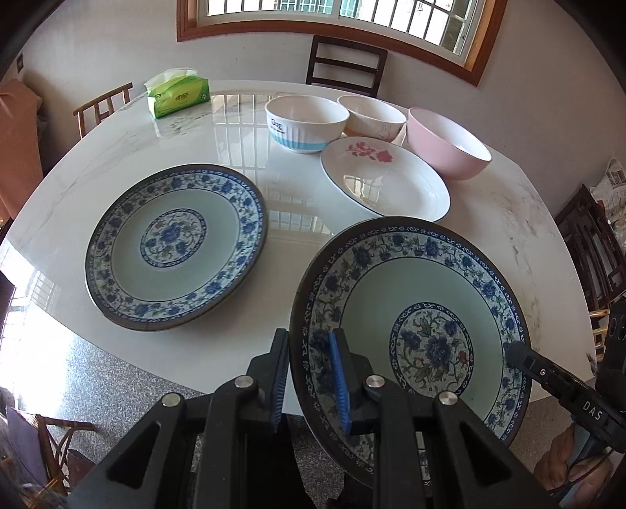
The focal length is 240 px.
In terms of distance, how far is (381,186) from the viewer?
0.977ft

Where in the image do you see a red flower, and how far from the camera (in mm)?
(383,157), 328 mm

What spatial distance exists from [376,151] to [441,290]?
23.6 centimetres

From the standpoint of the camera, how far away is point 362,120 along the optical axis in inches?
11.78

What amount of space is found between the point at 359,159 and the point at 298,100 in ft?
0.437

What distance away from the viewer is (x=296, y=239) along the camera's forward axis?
0.229m

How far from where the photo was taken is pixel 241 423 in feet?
0.191

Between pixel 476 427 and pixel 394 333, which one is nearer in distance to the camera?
pixel 476 427

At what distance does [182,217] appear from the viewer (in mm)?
217

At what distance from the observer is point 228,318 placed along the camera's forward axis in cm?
17.7

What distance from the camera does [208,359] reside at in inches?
6.15

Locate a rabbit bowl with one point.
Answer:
[372,116]

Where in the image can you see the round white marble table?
(116, 148)

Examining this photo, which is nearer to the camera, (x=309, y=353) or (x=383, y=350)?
(x=309, y=353)

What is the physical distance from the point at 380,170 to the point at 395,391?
1.014 ft

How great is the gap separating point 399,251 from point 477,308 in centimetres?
8.9

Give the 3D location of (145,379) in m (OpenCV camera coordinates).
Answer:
(-0.605, 0.439, 0.627)

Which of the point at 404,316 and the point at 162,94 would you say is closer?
the point at 404,316

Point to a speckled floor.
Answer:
(116, 376)

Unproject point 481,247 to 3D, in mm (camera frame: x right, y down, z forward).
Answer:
(228, -14, 269)

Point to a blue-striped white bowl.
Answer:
[305, 120]

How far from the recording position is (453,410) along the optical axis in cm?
5.6

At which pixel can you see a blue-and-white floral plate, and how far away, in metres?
(430, 282), 0.176 metres
